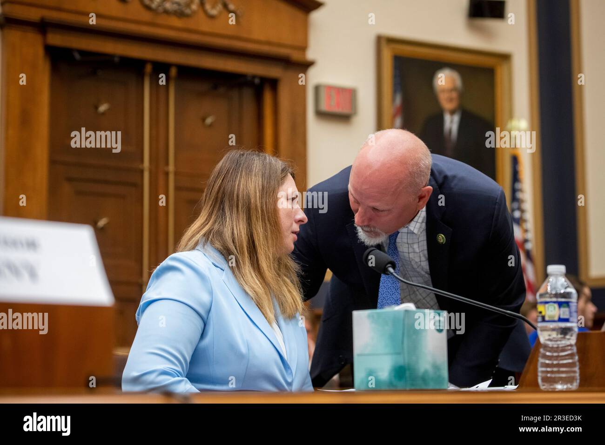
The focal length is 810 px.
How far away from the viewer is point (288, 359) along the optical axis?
89.7 inches

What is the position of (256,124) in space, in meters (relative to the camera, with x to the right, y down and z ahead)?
(-0.41, -0.87, 7.20)

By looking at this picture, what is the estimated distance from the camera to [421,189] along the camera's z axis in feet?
8.84

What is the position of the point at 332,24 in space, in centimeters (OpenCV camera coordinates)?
(28, -180, 736)

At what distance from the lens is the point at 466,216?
2785 millimetres

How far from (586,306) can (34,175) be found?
4170 mm

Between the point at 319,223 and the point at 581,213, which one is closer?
the point at 319,223

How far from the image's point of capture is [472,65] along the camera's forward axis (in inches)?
314

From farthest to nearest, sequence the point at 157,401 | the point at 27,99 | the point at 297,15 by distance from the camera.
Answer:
the point at 297,15, the point at 27,99, the point at 157,401

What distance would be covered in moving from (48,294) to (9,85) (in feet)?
13.2

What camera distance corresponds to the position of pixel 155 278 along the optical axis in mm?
2105

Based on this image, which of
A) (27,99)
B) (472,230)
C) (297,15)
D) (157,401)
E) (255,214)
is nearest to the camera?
(157,401)

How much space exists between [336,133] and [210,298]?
5352 mm

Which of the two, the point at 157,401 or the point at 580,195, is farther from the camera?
the point at 580,195

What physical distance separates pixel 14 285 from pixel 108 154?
4502 millimetres

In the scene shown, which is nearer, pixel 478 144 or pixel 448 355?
pixel 448 355

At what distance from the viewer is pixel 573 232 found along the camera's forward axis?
27.0 feet

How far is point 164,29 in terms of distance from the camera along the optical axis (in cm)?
658

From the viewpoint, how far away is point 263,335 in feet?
7.15

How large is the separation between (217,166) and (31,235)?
569 mm

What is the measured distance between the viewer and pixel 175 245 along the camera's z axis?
259 inches

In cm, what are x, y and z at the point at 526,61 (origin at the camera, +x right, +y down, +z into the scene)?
(228, -164, 823)

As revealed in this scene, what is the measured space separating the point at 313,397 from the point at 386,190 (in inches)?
62.7
